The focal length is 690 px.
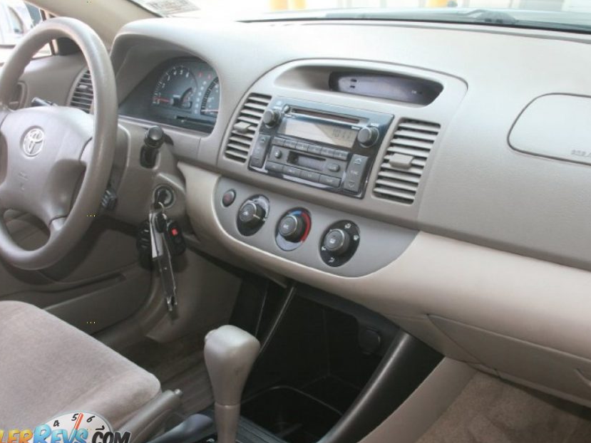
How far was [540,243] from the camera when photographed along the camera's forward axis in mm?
1105

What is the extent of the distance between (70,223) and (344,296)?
593 millimetres

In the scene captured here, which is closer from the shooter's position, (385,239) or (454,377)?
(385,239)

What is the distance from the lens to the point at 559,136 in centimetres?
112

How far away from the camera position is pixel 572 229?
1073 mm

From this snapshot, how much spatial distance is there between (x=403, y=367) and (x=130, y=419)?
661mm

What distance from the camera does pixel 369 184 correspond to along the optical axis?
1.32 meters

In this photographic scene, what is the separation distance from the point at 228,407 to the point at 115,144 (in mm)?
603

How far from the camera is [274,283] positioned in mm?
1961

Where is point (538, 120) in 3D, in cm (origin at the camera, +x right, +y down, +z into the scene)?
(40, -17, 115)

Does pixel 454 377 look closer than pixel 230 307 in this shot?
Yes

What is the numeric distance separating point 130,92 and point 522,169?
126 centimetres

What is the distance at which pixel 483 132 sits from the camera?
3.88ft

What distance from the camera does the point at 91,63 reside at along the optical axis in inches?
56.5

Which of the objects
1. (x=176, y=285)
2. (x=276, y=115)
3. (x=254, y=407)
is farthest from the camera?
(x=176, y=285)

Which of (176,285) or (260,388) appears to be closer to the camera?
(260,388)

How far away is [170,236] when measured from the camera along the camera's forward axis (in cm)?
163

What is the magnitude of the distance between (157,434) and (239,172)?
0.59 m

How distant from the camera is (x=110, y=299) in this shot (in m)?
2.17

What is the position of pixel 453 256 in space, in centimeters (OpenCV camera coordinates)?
(28, 6, 121)

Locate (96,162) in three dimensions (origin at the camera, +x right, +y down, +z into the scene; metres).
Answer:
(-0.41, -0.12, 1.40)

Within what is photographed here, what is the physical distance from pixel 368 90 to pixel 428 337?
54 centimetres

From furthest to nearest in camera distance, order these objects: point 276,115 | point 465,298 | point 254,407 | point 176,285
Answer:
point 176,285, point 254,407, point 276,115, point 465,298
